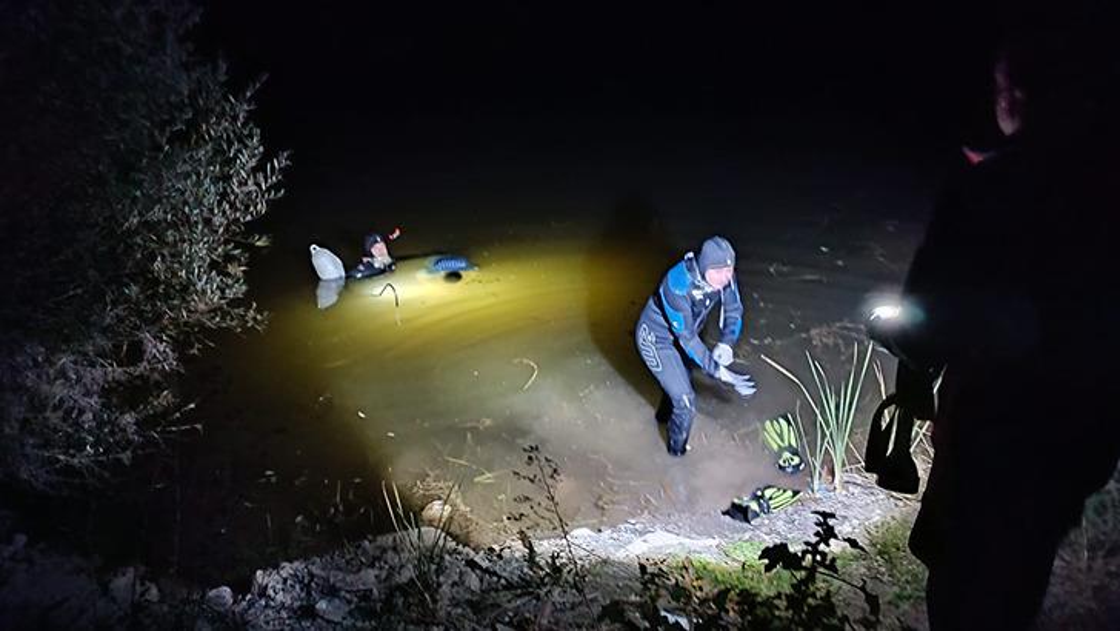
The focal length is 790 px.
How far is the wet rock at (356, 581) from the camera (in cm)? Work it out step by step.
Opposite edges: (335, 582), (377, 576)
Physical span ≈ 20.9 cm
Span in pixels = √((377 − 335)² + (582 − 576)²) = 42 px
Depth = focal length × physical span / span in pixels = 790 × 20.9 / 42 = 393.1 cm
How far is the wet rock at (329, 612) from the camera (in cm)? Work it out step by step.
Opposite edges: (315, 607), (347, 607)
Physical span ≈ 14.9 cm
Span in pixels = 347 − 315 = 32 px
Depth = focal length × physical span / span in pixels = 790 × 14.9 / 32 = 367.8 cm
